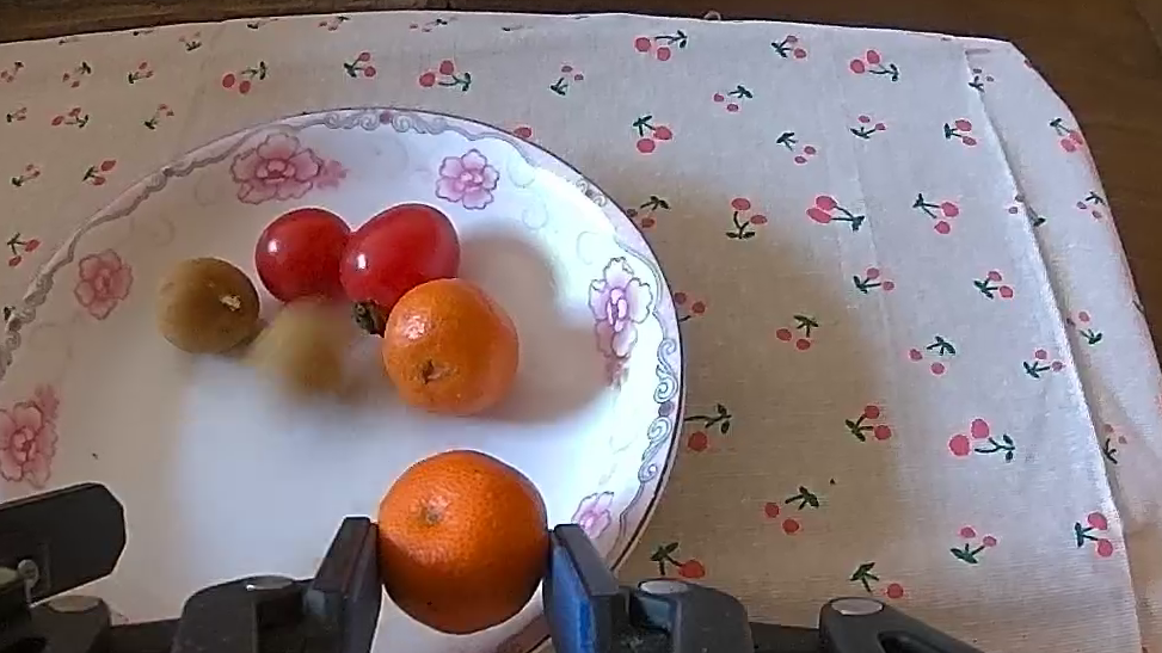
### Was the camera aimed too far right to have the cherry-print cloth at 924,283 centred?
no

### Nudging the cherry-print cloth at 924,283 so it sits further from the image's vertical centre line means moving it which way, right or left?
right

